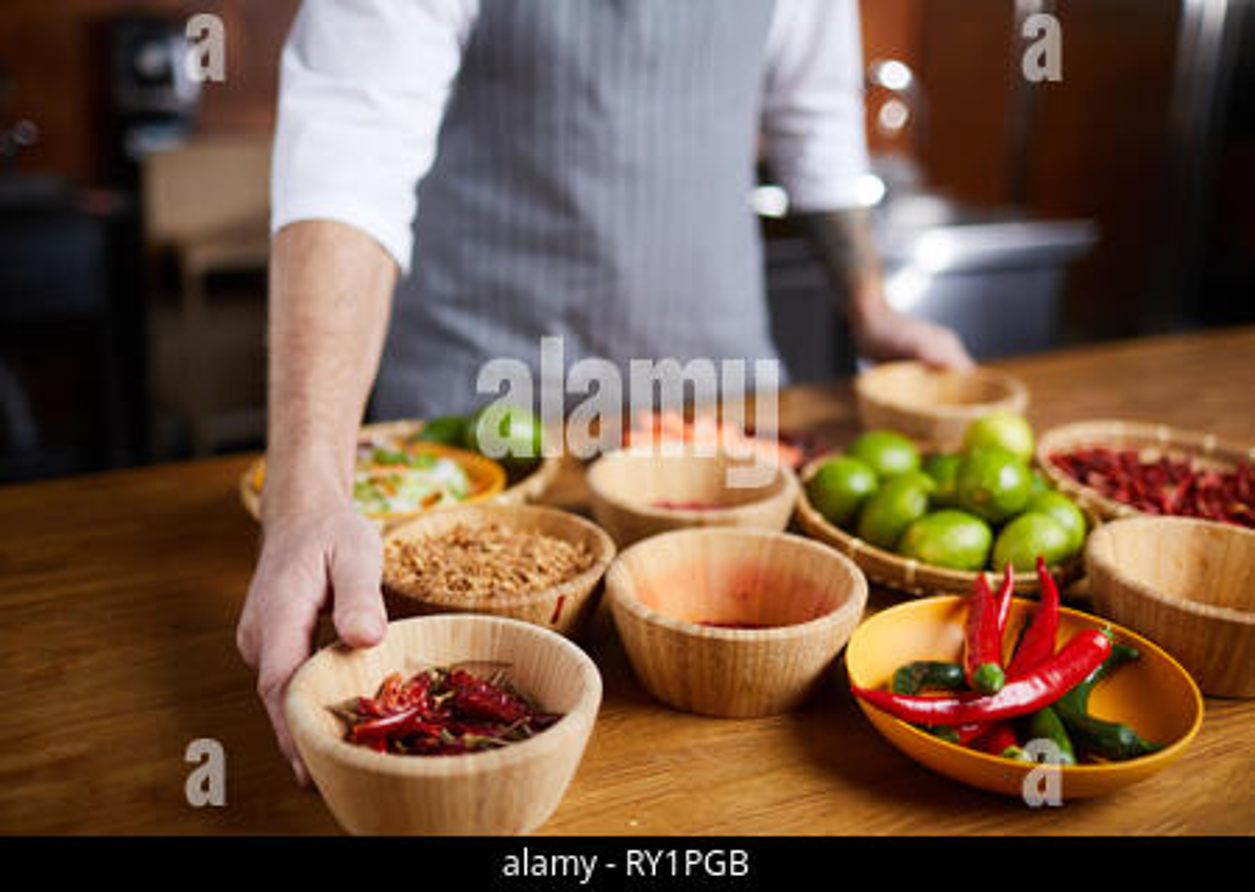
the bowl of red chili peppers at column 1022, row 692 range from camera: 34 inches
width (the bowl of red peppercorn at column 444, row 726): 6 inches
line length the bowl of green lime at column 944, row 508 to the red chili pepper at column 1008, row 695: 9 inches
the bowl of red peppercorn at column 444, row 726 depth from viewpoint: 32 inches
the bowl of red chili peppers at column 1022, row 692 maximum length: 7 inches
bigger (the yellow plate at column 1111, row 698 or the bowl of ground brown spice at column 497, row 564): the yellow plate
